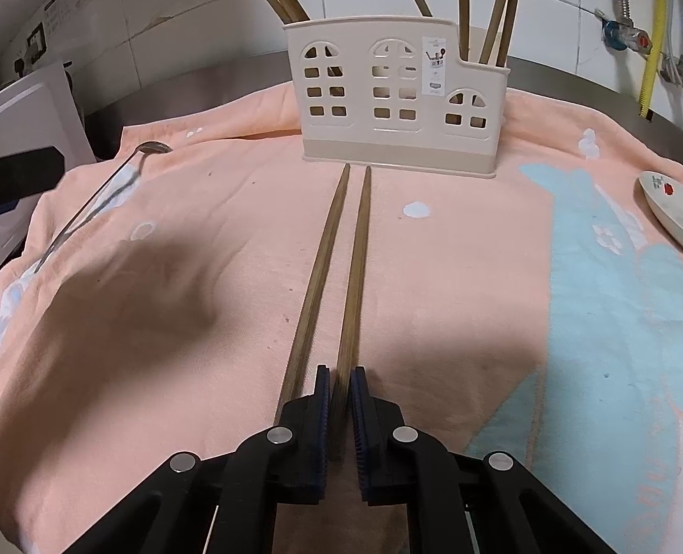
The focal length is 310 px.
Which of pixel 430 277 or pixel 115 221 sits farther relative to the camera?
pixel 115 221

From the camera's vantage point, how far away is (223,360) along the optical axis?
14.0 centimetres

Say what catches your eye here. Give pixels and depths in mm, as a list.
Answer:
- holder [390,104]: 235 mm

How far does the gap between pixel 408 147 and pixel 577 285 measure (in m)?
0.18

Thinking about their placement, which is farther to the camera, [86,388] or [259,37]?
[259,37]

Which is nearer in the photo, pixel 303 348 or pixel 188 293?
pixel 303 348

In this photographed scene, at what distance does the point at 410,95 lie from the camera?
22.4 cm

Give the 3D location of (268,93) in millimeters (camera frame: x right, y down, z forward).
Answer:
(-91, -234, 340)

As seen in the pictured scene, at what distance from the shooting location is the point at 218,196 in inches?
10.21

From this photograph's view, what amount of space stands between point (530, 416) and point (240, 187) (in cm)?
27.5

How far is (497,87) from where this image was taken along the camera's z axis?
199 mm

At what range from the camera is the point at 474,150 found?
24.5cm

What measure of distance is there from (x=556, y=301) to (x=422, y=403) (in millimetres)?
106

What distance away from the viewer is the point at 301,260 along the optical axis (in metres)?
0.19

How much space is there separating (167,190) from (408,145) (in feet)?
0.81

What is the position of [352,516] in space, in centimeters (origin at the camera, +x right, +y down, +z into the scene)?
(0.4, 8.6, 8.8)

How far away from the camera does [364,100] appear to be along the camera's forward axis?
9.42 inches

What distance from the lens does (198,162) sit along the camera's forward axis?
0.33 m
